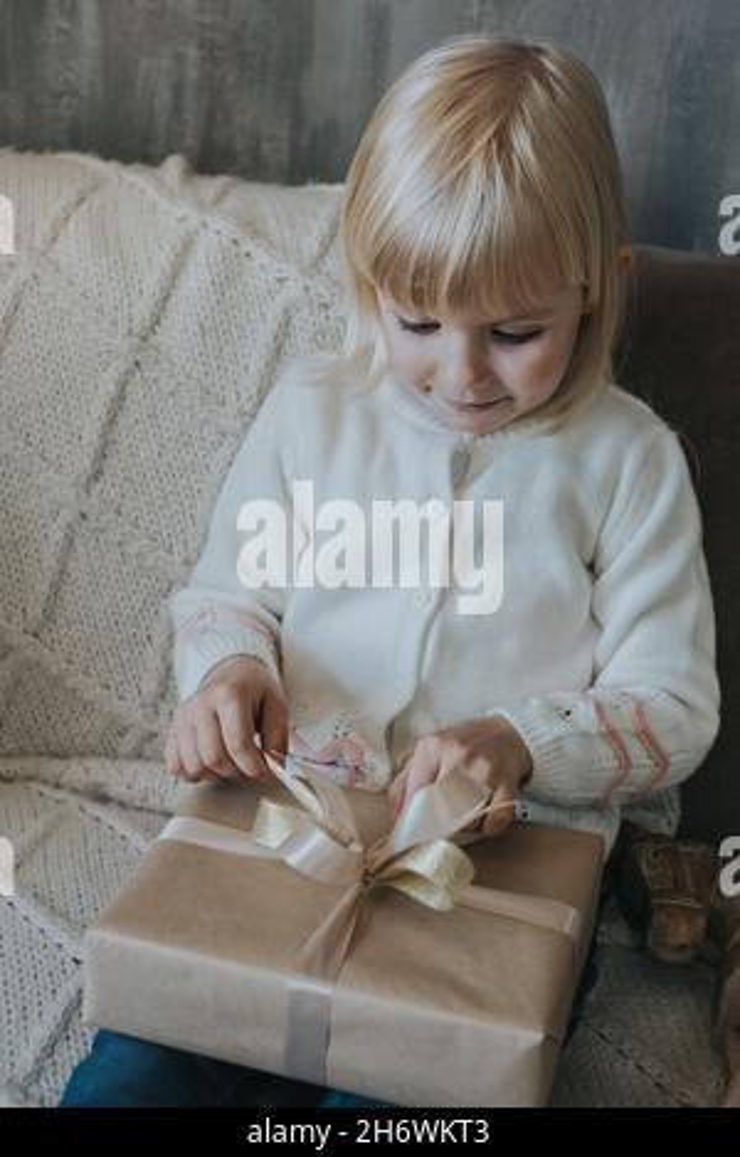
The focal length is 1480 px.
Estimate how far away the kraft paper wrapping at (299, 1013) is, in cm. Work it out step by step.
Opposite edges: (99, 915), (577, 984)
Actual size ≈ 28.2 cm
Size in the image = √((577 − 99)² + (984 − 915)²) = 483 px
Distance = focal length × actual size ÷ size in the image = 1480 × 28.2 ÷ 483 = 86.4 cm
